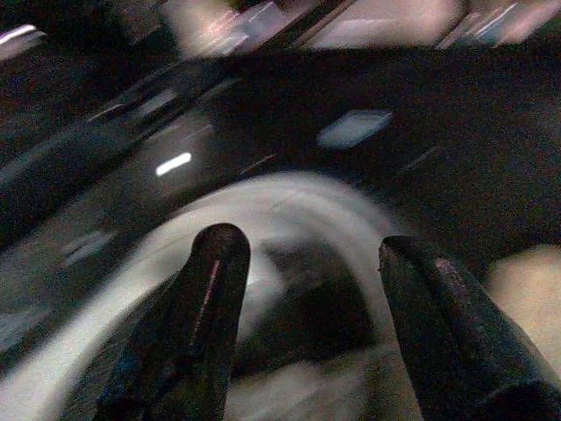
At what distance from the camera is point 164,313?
0.069 metres

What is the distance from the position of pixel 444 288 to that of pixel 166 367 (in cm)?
5.4

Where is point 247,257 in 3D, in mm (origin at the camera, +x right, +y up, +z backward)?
(-10, -13, -97)

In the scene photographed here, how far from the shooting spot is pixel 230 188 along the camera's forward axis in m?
0.408

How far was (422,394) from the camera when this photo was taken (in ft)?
0.243

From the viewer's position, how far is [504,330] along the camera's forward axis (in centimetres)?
6.2

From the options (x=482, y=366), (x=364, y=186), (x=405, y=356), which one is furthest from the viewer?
(x=364, y=186)

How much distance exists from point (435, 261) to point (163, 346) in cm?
5.7

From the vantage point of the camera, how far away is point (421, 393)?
0.075m

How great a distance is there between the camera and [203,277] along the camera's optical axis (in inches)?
2.96

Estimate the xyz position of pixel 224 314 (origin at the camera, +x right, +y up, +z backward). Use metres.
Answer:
(-0.012, -0.021, -0.074)

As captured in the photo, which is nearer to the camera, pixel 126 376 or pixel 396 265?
pixel 126 376

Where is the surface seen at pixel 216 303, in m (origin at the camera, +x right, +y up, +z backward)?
(-0.013, -0.018, -0.071)

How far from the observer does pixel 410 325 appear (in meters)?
0.083

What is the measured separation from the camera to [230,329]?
0.077m

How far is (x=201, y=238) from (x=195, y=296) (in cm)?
2.3

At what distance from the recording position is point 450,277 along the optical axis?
0.072m

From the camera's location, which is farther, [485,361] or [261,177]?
[261,177]

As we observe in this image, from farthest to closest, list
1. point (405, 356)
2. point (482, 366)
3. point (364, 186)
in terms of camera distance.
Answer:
point (364, 186) → point (405, 356) → point (482, 366)

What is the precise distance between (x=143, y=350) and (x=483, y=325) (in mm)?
61

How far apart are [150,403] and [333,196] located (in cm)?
30.4

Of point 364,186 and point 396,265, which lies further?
point 364,186
